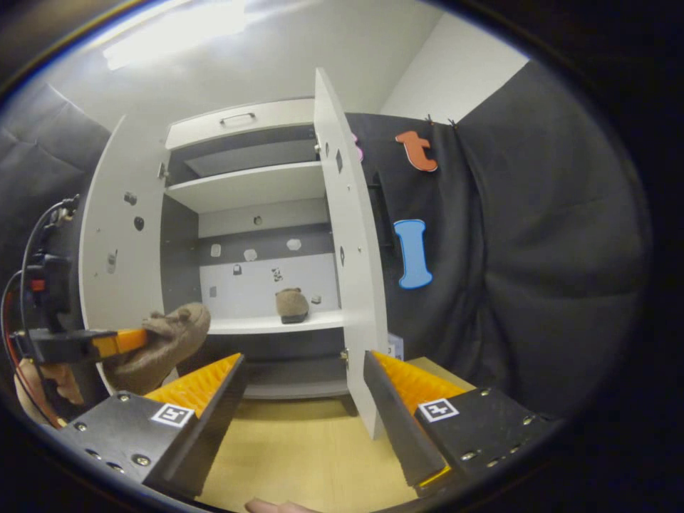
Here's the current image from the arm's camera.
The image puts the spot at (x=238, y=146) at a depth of 62.9 centimeters.
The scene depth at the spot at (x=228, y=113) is 55.6 centimeters.
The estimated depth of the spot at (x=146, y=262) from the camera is 40.1 centimeters.
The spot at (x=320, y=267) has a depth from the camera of 80.6 centimeters.
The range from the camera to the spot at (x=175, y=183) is 55.4 centimeters.
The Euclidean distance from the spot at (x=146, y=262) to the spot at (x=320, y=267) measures 56.3 centimeters.
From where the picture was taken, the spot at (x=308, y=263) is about 80.3 centimeters away.
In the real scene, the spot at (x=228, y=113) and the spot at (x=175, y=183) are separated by 32.8 centimeters, point to point.
